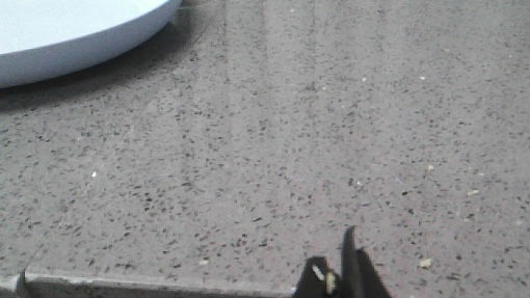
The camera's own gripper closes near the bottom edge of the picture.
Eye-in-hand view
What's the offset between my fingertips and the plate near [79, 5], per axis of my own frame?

19.2 centimeters to the left, 3.9 centimeters up and 30.2 centimeters forward.

